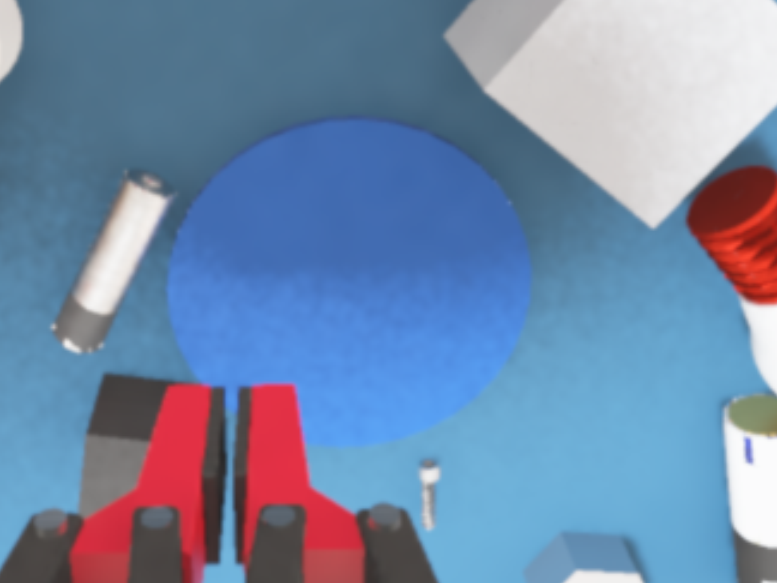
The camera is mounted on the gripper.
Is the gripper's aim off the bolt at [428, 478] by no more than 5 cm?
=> no
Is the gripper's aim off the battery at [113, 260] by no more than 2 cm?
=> no
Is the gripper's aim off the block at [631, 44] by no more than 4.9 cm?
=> no
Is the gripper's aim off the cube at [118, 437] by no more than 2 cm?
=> no
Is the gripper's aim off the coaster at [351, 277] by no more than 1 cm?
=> no
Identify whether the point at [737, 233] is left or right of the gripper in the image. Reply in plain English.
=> In the photo, the point at [737, 233] is found to the right of the gripper.
